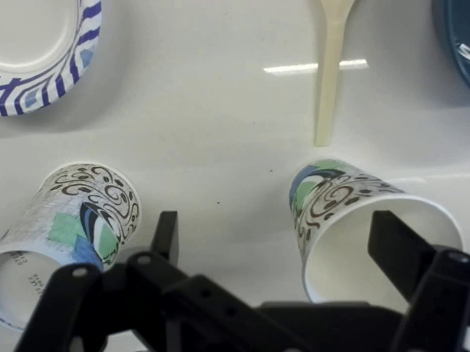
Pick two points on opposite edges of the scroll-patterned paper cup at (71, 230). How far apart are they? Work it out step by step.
True size ≈ 12.9 cm
Edges: (1, 322), (117, 172)
Size in pixels = √((117 - 1)² + (322 - 172)²) = 190 px
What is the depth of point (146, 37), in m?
0.257
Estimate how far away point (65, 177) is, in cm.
26.9
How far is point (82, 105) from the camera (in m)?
0.275
